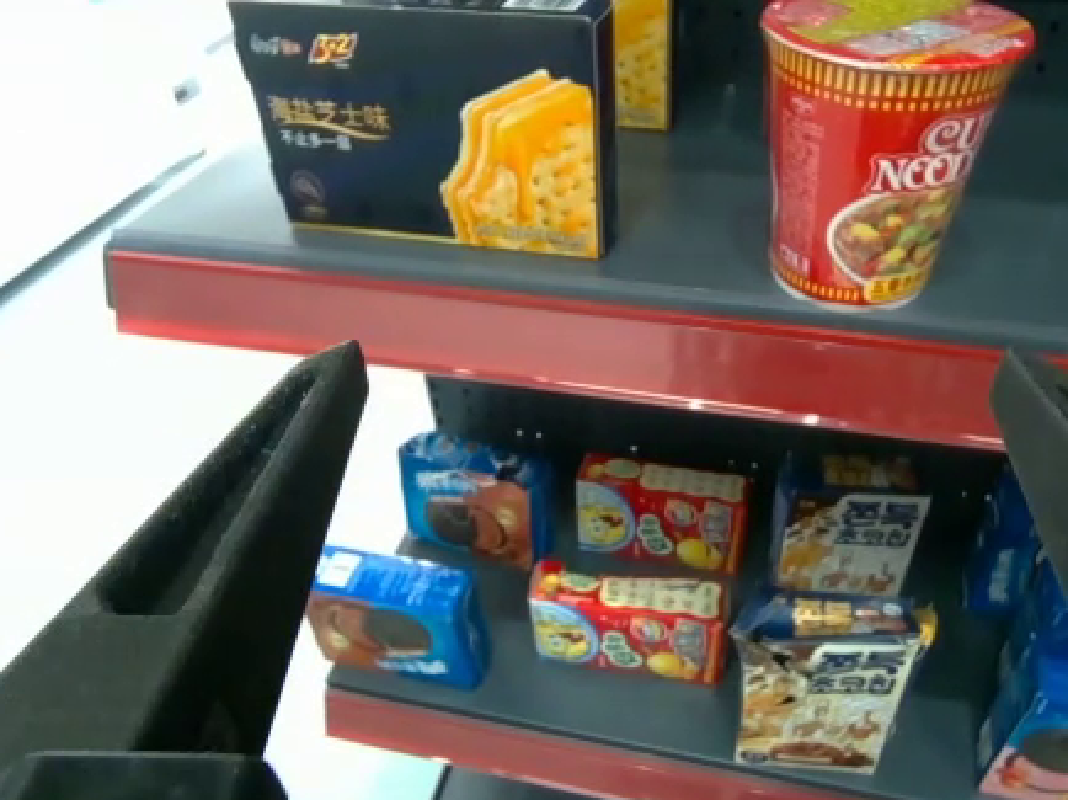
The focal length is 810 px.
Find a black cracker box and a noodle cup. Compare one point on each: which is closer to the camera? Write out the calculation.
Black cracker box: at (431, 89), depth ≈ 30.2 cm
Noodle cup: at (892, 60), depth ≈ 24.3 cm
Compare the depths: 24.3 < 30.2
Closer: noodle cup
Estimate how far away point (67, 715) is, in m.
0.069
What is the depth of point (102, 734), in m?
0.067
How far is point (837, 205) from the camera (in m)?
0.276
